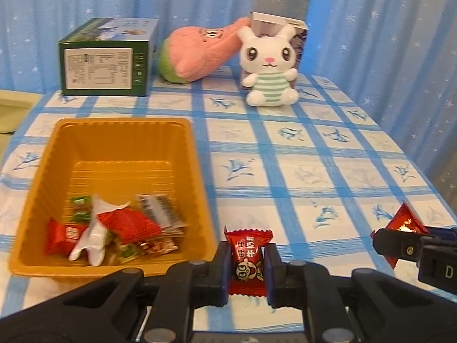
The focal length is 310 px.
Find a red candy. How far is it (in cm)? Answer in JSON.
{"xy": [63, 237], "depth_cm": 29.4}
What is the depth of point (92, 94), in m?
0.595
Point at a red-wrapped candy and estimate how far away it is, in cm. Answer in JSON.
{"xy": [247, 242], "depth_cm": 15.3}
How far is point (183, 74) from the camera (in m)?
0.632
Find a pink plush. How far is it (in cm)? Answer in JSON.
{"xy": [192, 52], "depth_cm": 64.6}
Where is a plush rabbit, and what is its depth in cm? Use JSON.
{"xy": [267, 59], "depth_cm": 62.1}
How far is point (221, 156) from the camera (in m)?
0.516
